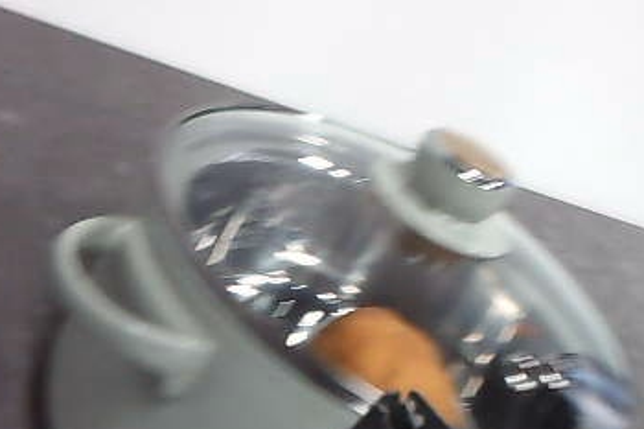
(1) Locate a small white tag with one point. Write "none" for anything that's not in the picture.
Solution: none
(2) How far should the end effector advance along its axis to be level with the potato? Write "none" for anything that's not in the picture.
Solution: 211 millimetres
